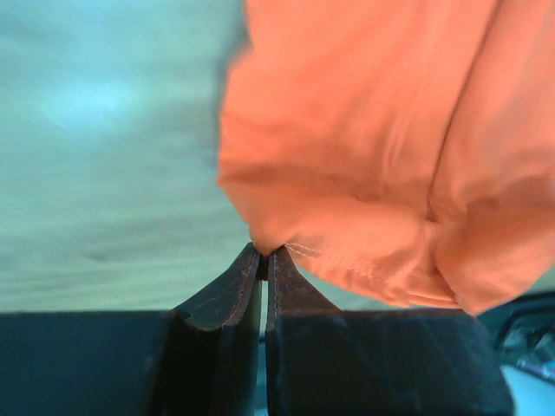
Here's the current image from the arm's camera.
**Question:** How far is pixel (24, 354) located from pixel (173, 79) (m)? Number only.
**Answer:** 0.159

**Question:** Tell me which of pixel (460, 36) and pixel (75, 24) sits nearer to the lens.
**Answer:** pixel (75, 24)

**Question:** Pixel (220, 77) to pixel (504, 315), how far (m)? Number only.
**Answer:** 0.368

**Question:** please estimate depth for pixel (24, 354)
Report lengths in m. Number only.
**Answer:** 0.031

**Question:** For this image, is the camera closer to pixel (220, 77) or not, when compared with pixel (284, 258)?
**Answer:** no

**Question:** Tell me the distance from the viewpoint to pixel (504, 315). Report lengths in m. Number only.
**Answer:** 0.354

